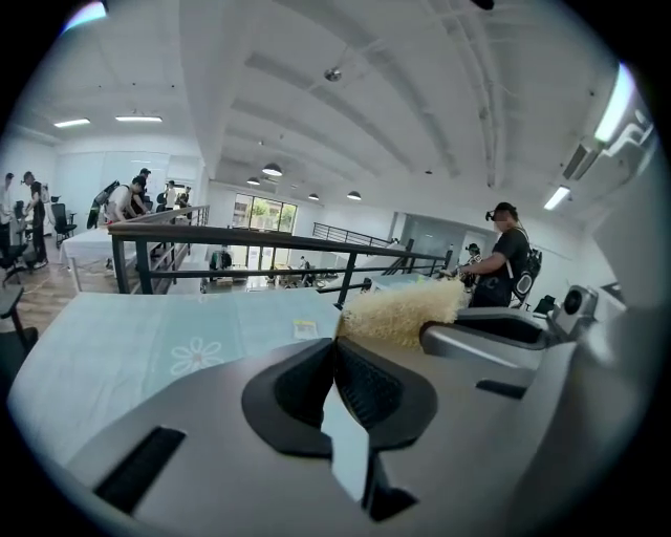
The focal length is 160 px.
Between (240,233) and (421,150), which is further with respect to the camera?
(421,150)

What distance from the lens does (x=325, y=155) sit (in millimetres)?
4940

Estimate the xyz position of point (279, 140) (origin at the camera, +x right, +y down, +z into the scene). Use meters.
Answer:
(-1.673, -3.832, 4.030)

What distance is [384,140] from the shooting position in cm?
350.3

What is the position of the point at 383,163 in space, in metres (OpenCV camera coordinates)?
(1.729, -3.494, 4.829)

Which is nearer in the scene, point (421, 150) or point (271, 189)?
point (421, 150)

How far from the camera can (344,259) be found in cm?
733.3

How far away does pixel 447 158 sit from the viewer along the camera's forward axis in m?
3.26

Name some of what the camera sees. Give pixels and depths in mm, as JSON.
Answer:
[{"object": "sponge", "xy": [404, 312], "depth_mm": 108}]

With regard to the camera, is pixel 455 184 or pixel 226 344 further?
pixel 455 184

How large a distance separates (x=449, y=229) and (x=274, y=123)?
639.3 cm

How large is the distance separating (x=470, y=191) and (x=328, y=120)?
4.55 metres

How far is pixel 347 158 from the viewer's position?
4870 millimetres

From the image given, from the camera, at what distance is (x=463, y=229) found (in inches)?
176.85

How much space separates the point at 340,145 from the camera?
424.4 cm

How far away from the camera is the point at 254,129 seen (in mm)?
3417

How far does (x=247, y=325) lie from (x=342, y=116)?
4403 mm

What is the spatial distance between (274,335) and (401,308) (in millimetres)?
493
